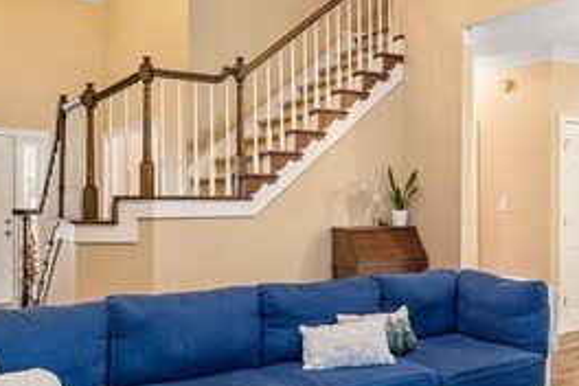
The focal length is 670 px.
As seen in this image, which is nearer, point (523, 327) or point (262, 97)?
point (523, 327)

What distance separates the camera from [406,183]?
19.9 ft

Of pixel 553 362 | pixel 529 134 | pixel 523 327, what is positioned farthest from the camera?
pixel 529 134

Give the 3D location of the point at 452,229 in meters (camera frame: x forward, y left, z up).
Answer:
(5.62, -1.42, -0.31)

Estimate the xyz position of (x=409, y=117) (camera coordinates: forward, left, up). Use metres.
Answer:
(6.13, -1.13, 0.69)

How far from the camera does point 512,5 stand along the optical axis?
5.04m

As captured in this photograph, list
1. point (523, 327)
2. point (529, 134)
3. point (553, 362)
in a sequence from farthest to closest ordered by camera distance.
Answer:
point (529, 134) → point (553, 362) → point (523, 327)

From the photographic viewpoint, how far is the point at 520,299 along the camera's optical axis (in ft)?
12.9

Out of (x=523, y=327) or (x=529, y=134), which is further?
(x=529, y=134)

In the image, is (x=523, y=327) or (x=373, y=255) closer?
(x=523, y=327)

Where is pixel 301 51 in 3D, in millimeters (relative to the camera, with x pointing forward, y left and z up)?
(7089, -169, 1454)

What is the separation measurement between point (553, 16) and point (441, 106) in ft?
3.85

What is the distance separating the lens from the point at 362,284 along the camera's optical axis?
160 inches

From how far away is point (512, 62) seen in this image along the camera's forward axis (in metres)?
6.74

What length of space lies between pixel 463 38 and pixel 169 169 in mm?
2968

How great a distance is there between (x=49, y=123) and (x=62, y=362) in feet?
20.4

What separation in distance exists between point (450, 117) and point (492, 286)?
198 centimetres

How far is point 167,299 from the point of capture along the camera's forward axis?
356 centimetres

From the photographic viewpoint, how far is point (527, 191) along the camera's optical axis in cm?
653

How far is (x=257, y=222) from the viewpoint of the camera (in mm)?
5453

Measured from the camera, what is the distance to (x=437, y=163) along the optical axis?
19.0 ft

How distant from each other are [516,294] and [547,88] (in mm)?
3124

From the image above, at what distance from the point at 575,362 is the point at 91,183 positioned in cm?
415
